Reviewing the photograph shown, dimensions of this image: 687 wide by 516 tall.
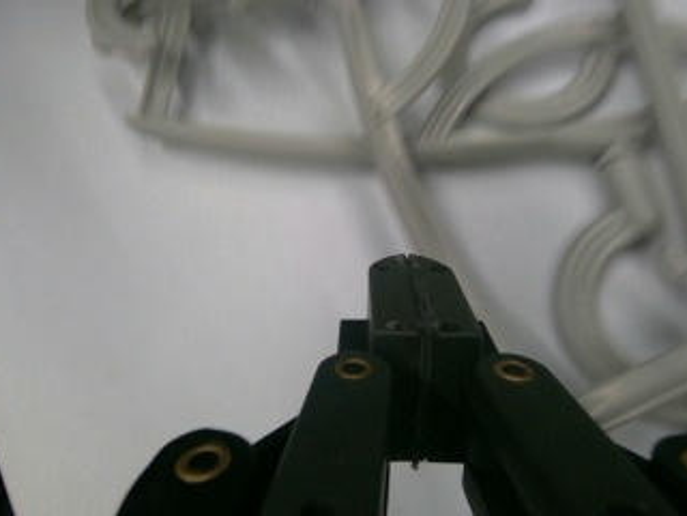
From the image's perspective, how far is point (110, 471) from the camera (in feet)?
0.465

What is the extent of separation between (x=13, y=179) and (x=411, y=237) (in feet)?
0.512

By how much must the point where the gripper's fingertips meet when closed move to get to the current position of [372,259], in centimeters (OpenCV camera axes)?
(-0.3, -0.6, 4.0)

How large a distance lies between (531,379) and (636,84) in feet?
0.463

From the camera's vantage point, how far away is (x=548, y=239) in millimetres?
146

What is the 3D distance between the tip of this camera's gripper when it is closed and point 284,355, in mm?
52

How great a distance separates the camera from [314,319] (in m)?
0.148

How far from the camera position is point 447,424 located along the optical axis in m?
0.078

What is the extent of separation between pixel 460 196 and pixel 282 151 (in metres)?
0.066

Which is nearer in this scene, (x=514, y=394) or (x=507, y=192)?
(x=514, y=394)

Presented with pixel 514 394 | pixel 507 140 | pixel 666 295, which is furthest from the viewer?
pixel 507 140

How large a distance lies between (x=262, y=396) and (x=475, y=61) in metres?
0.140

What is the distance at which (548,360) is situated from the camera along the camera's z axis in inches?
5.27

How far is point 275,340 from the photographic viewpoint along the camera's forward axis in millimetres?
148

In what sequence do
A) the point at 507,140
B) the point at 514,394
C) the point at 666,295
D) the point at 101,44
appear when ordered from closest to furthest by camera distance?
the point at 514,394, the point at 666,295, the point at 507,140, the point at 101,44

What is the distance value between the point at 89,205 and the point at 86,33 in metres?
0.086

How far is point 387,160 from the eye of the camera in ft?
0.538

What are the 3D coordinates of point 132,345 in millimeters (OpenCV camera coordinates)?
(-69, 29, 155)

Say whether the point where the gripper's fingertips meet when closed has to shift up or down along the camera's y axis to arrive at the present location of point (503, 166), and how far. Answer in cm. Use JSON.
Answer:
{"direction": "up", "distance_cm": 3.8}

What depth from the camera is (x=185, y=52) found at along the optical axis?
194 millimetres

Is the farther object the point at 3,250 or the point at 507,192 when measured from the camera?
the point at 3,250

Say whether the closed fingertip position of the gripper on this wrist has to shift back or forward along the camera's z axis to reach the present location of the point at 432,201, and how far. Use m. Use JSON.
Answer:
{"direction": "forward", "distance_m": 0.044}

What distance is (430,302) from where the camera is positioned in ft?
0.286

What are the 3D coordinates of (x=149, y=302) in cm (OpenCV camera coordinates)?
(-6.5, 1.5, 15.9)

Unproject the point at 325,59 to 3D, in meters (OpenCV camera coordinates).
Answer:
(-0.007, -0.078, 0.183)

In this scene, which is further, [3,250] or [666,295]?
[3,250]
